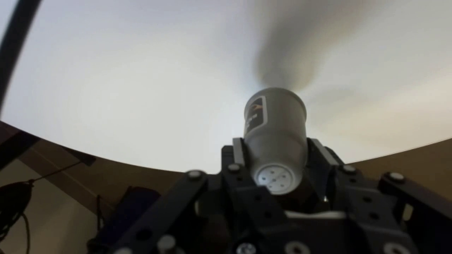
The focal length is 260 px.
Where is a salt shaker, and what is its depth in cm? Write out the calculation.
Location: (277, 124)
Edges: (245, 142), (306, 140)
Span in pixels = √((306 - 245)² + (142 - 140)²) = 61 px
Real span ≈ 3.7 cm
Depth = focal length × real span / span in pixels = 260 × 3.7 / 61 = 15.8 cm
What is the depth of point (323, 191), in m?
0.14
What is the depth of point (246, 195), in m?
0.10
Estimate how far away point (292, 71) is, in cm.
21.7
